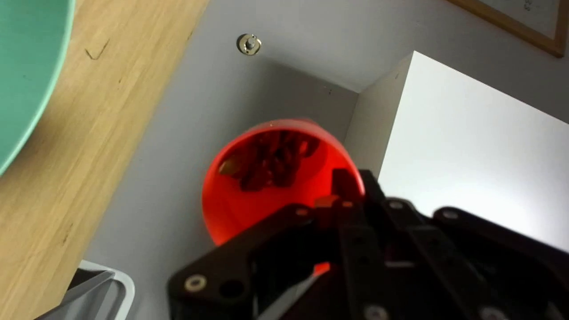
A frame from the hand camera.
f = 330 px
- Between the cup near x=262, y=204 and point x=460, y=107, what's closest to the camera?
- the cup near x=262, y=204
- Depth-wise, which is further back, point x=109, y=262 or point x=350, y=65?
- point x=350, y=65
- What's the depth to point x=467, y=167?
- 767 mm
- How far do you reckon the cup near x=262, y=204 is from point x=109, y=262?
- 814 mm
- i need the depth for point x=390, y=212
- 123 mm
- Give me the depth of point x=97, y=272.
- 738 mm
